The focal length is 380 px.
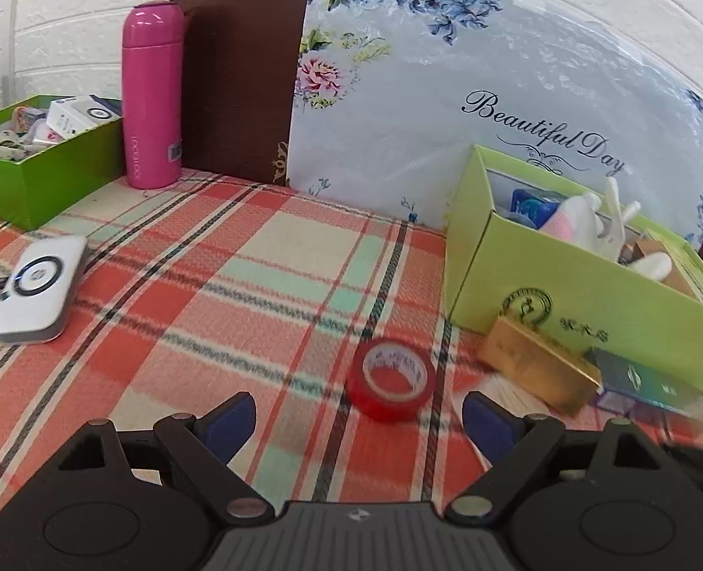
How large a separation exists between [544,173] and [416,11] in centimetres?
18.8

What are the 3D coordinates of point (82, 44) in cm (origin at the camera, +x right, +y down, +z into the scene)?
(-36.1, -32.9, 33.8)

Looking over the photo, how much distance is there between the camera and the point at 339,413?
190 millimetres

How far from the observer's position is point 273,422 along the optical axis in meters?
0.177

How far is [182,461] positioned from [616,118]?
397mm

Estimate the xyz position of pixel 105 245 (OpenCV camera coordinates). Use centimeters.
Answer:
(-19.1, -3.3, 25.2)

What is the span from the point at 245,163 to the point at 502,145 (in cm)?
26.1

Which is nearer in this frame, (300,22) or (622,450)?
(622,450)

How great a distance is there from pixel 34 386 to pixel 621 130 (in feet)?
1.611

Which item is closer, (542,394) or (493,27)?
(542,394)

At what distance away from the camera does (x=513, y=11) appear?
0.243 m

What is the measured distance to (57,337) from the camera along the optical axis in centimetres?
18.0

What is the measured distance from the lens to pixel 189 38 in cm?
31.3

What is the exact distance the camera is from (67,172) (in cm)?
27.4

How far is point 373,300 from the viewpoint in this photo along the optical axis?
26.0cm

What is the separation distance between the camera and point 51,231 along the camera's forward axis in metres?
0.258

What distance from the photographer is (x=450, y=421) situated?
19.6 centimetres

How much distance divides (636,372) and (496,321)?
0.129 meters

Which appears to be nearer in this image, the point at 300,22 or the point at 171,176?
the point at 300,22

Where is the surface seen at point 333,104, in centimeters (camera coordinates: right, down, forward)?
(-1.7, -16.9, 32.7)

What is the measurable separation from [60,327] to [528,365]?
0.937 ft

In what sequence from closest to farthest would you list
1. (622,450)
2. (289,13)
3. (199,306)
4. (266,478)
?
(622,450), (266,478), (199,306), (289,13)

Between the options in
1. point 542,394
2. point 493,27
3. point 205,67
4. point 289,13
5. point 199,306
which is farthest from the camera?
point 205,67
